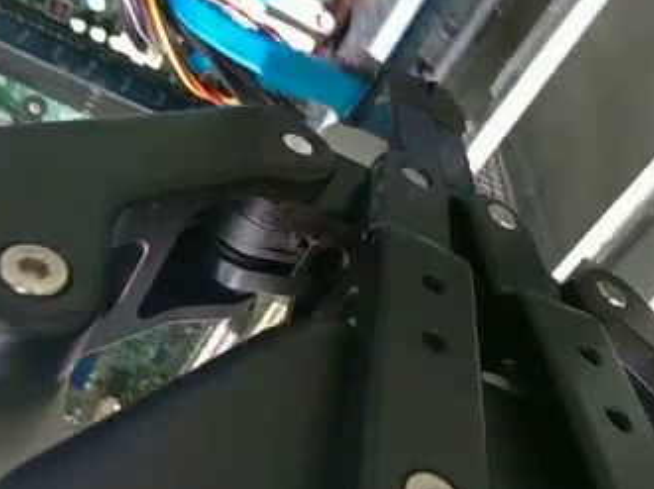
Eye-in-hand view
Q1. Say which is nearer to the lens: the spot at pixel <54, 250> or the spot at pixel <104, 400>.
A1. spot at pixel <54, 250>

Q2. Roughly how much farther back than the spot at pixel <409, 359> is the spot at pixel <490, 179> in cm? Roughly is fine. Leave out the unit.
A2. 24

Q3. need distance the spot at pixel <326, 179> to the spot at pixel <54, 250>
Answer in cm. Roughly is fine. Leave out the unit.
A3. 5

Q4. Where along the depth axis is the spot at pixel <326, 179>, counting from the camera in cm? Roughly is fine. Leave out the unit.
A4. 11

